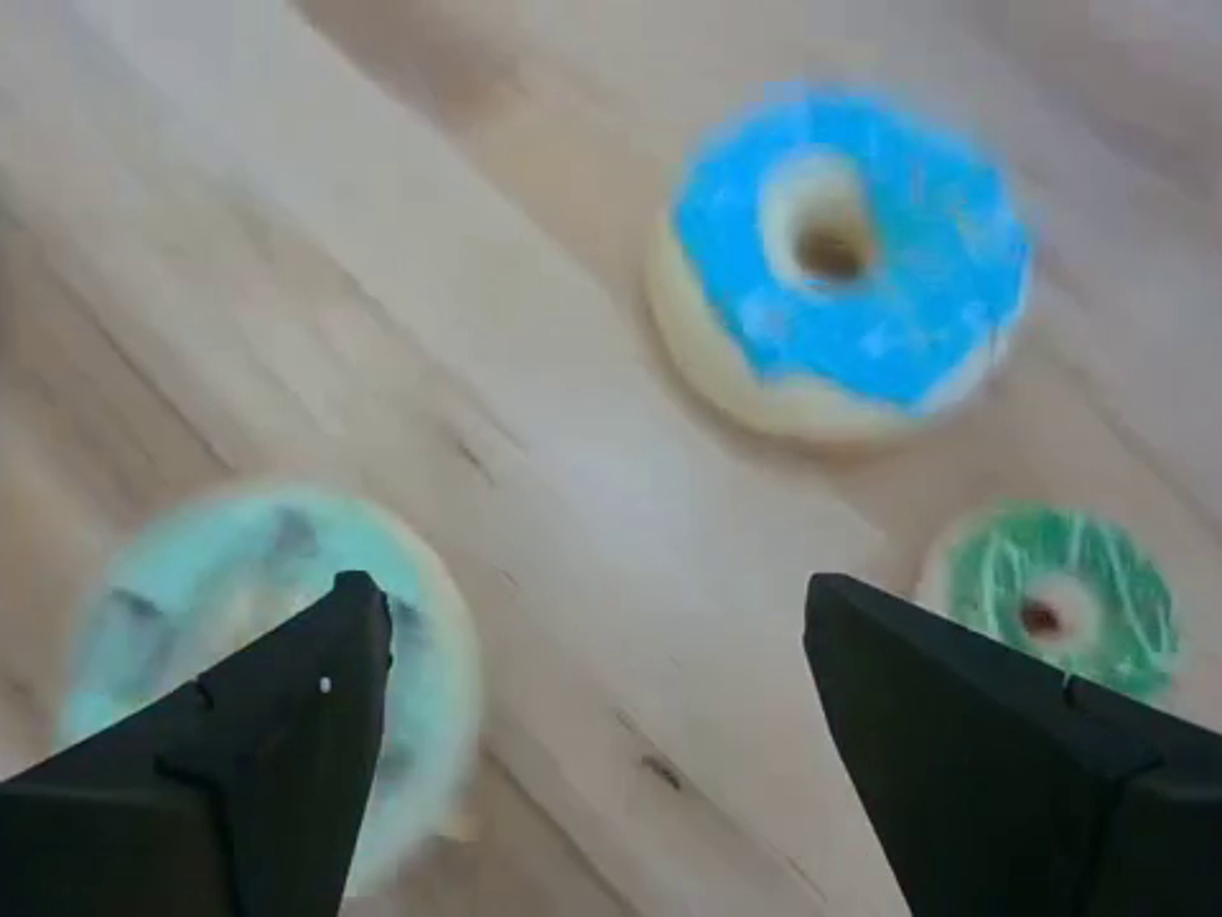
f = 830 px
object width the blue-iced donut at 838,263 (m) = 0.08
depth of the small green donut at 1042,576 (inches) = 7
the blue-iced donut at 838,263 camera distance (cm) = 18
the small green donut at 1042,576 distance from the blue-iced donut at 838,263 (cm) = 8
